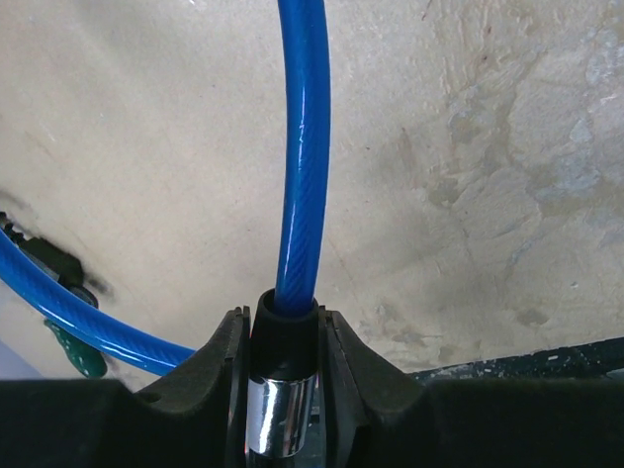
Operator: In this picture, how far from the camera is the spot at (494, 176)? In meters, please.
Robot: Somewhere near 0.18 meters.
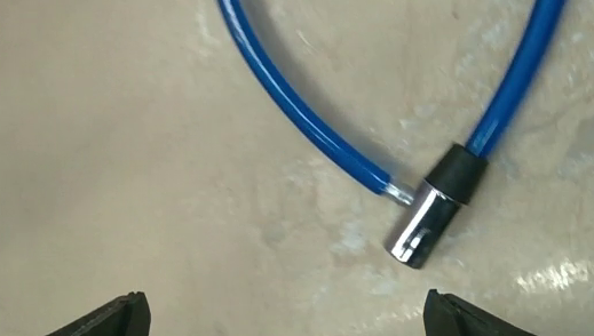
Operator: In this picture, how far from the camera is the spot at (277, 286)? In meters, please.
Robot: Somewhere near 0.30 meters.
